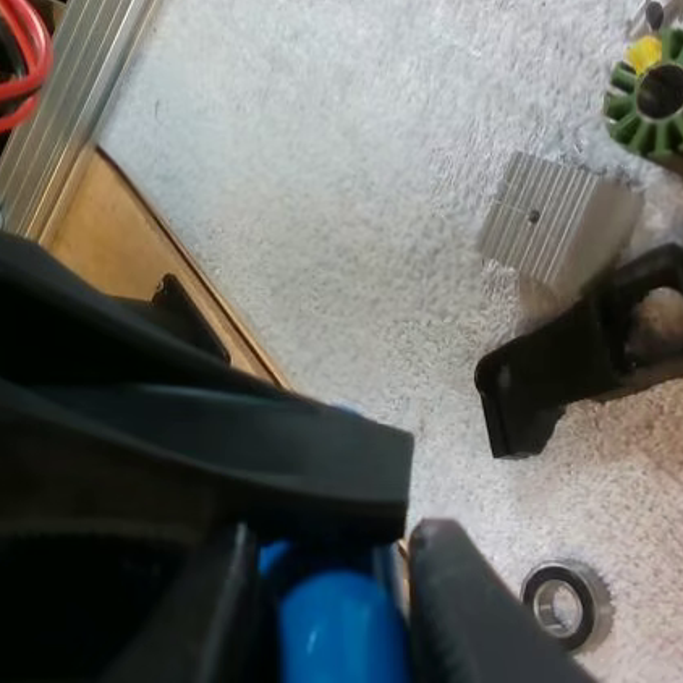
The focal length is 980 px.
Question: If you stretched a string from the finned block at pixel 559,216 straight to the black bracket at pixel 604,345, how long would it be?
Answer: 1.8 in.

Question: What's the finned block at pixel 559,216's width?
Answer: 1.8 in.

